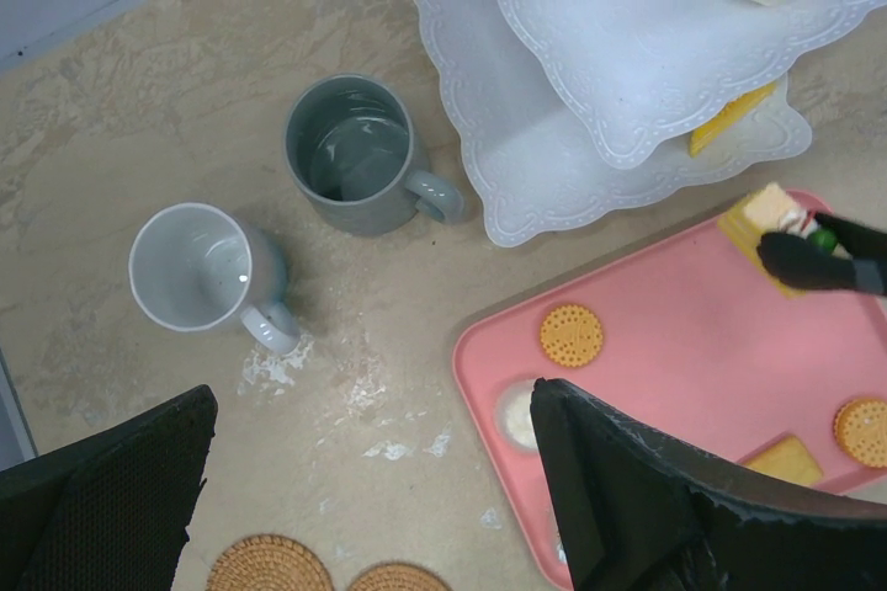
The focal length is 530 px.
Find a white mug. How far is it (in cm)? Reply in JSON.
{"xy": [207, 264], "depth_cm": 43.6}
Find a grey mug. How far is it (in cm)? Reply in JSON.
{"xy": [356, 153], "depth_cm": 42.6}
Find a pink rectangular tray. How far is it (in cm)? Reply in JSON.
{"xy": [733, 363], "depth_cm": 39.8}
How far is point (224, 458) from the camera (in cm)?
43.4
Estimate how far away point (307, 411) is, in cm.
43.0
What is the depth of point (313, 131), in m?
0.387
